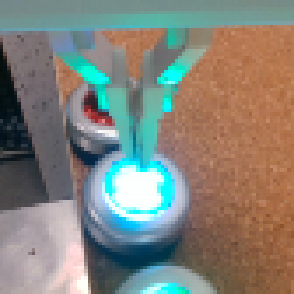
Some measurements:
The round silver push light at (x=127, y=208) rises 4 cm from the tabletop.
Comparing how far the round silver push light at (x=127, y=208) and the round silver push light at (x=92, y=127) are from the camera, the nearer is the round silver push light at (x=127, y=208).
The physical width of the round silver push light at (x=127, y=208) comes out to 6 cm.
